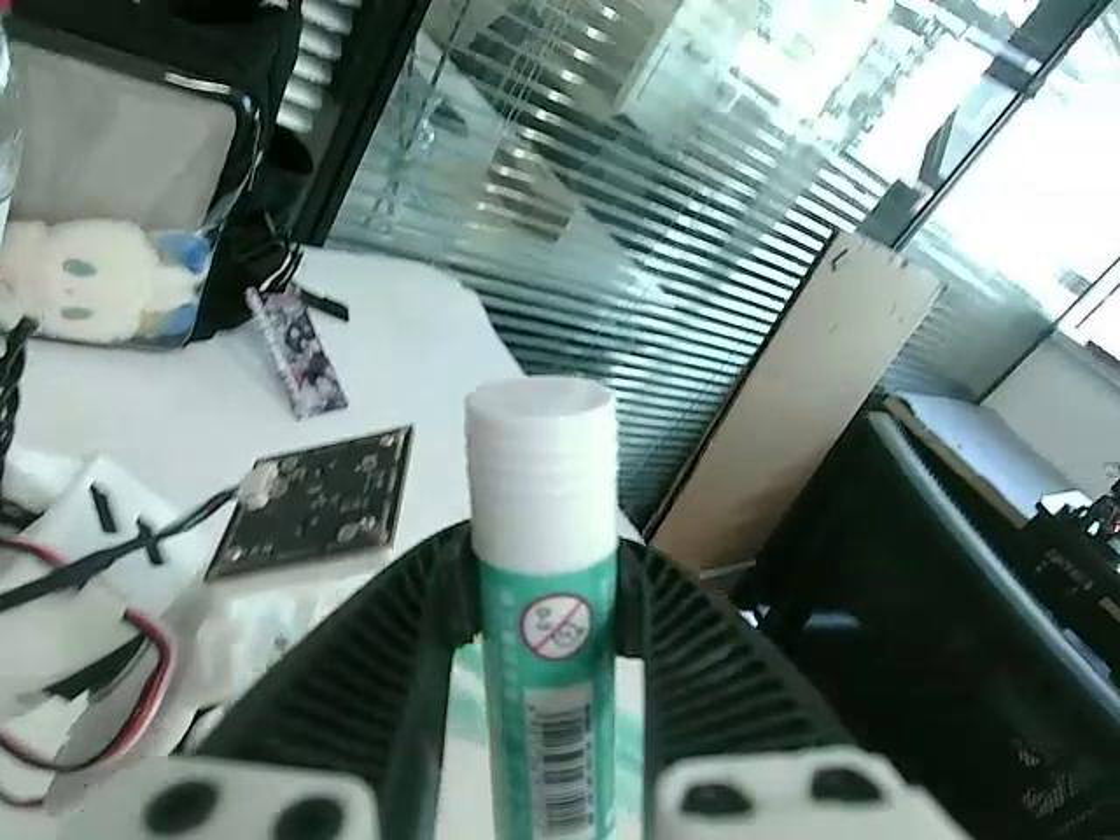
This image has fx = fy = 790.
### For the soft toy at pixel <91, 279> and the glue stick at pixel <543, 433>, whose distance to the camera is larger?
My answer is the soft toy.

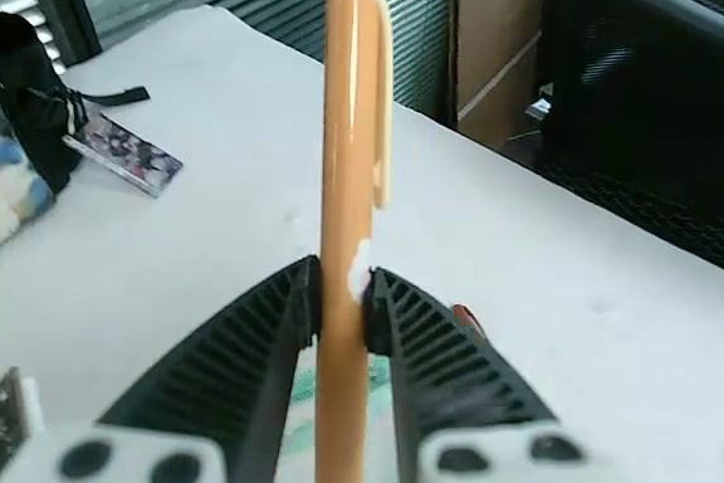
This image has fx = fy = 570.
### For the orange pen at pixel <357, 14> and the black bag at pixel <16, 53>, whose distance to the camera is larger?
My answer is the black bag.

